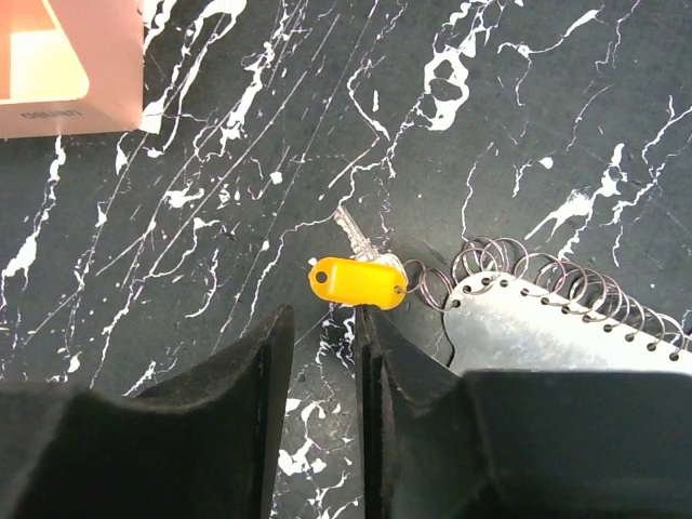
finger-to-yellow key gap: 0.063 meters.
